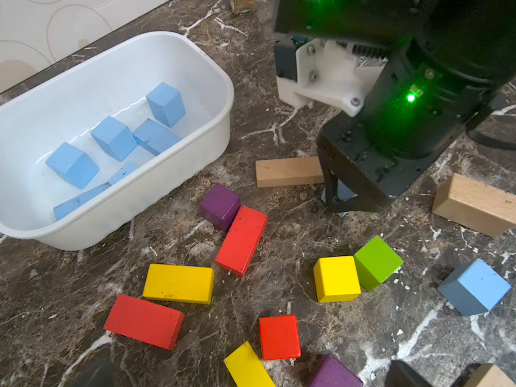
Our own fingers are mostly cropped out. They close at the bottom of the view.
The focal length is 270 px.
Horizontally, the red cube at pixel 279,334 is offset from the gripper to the right.
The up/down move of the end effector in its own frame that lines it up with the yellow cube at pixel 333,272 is 0.051 m down.
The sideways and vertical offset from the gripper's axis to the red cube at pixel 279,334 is 0.022 m right and 0.080 m down.
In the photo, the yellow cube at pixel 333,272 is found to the right of the gripper.
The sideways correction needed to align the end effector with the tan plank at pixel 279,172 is 0.030 m right.
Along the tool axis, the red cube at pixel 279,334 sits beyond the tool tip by 0.087 m.
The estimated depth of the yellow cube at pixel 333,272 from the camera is 0.227 m.
